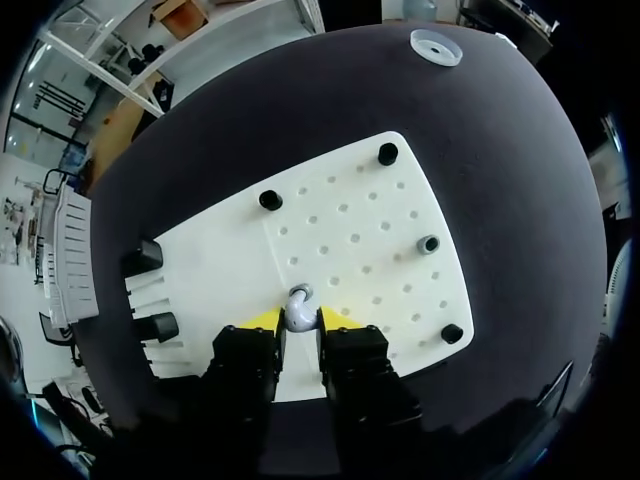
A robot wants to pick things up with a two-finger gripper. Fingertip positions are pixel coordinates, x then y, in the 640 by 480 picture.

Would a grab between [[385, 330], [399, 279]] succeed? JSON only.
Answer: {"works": false, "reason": "misses"}

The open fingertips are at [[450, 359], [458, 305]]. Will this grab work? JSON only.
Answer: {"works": true}

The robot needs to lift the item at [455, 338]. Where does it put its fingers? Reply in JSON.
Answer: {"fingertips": [[446, 355], [455, 310]]}

